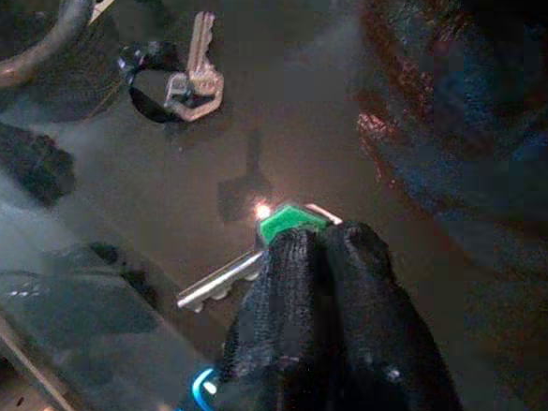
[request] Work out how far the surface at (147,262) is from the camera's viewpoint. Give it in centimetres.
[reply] 12.8 cm
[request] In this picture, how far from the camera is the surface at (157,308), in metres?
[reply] 0.120 m
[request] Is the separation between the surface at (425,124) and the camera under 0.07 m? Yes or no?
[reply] No
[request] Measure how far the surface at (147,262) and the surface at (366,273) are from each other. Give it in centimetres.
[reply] 8.3 cm
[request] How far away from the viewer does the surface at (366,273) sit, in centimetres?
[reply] 7.2 cm
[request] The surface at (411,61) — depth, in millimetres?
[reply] 129 mm
